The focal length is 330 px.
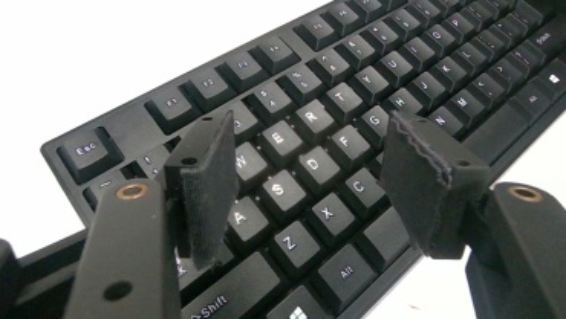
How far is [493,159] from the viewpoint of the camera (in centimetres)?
15.4

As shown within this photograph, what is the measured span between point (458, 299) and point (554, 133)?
121 millimetres

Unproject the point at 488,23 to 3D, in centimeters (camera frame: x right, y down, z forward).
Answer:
(12.3, -8.1, 19.7)

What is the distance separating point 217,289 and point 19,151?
10.9 cm

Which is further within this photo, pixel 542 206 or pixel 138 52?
pixel 138 52

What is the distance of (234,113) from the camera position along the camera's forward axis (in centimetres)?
14.5

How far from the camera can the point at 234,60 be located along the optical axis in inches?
6.19

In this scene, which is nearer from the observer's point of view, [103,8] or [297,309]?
[297,309]

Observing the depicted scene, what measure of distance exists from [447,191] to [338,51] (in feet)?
0.39

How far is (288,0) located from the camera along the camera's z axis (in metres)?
0.21

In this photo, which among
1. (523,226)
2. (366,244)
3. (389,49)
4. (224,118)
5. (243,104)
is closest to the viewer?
(523,226)

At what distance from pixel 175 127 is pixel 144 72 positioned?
0.164ft

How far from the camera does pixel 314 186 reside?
0.445ft

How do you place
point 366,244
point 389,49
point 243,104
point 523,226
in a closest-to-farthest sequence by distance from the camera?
point 523,226 < point 366,244 < point 243,104 < point 389,49

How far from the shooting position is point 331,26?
0.18 m

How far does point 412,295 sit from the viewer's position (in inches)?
5.40

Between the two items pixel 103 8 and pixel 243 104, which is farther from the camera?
pixel 103 8

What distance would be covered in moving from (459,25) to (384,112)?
80mm

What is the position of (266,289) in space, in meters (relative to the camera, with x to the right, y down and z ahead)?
(-0.006, 0.045, 0.115)

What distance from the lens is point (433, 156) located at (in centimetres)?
8.1

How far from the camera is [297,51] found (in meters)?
0.17

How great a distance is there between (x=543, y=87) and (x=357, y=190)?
0.427 feet

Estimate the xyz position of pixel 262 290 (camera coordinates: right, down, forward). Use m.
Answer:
(-0.007, 0.046, 0.115)
